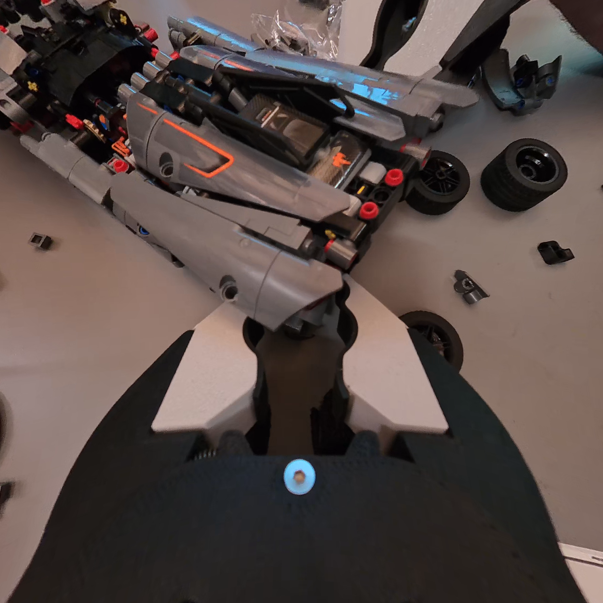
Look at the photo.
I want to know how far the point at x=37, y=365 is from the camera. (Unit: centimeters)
Depth: 13.7 cm.
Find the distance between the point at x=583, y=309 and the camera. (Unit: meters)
The camera is 0.167 m from the point at x=583, y=309.
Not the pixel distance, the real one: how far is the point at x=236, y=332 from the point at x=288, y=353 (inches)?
About 2.5 in.
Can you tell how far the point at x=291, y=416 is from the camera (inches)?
About 5.5 in.
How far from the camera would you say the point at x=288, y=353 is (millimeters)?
About 148 mm.
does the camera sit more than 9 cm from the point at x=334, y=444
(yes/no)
Yes
